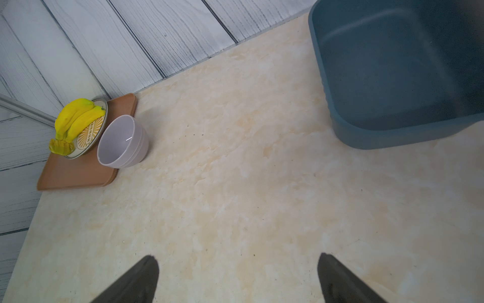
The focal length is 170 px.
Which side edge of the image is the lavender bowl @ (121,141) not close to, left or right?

right

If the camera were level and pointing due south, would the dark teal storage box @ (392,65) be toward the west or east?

west

